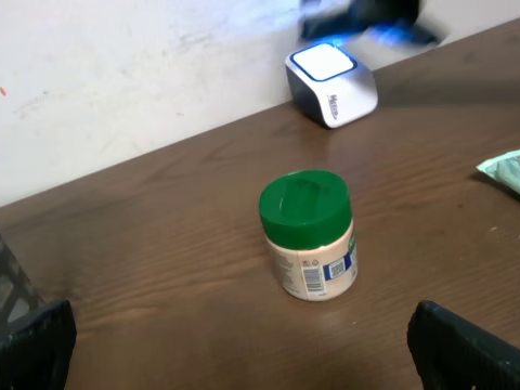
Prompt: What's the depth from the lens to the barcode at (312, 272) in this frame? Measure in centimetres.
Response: 25.6cm

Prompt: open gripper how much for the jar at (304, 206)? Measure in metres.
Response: 0.061m

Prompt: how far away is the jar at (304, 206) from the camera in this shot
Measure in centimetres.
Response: 24.7cm

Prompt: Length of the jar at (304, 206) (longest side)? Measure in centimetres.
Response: 10.1cm

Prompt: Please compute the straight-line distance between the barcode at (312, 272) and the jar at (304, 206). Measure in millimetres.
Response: 50mm

